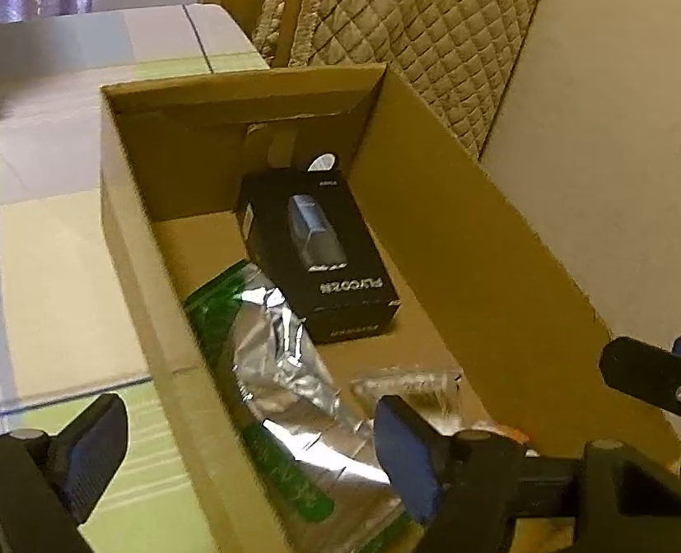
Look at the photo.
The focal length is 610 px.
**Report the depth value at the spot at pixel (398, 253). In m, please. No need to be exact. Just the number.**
0.48

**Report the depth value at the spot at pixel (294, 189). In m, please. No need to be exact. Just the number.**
0.44

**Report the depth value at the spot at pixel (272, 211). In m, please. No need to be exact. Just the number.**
0.43

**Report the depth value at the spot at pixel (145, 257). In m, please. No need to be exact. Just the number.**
0.29

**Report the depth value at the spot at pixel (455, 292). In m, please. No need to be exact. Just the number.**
0.43

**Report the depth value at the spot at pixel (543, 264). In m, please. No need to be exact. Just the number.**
0.35

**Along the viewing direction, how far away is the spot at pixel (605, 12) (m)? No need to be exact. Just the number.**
0.75

